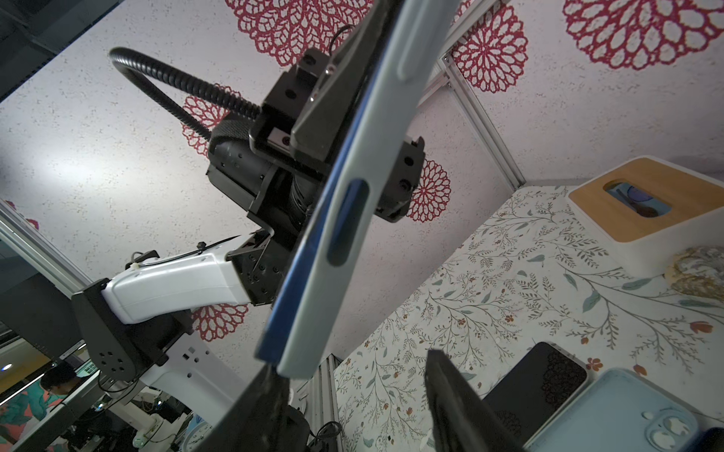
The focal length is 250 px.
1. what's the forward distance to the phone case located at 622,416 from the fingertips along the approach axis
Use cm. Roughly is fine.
About 9 centimeters
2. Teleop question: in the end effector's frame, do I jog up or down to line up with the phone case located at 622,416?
Down
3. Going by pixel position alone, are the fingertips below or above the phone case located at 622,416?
Above
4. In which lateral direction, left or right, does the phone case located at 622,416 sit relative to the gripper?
Right
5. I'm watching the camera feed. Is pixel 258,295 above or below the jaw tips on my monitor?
Above
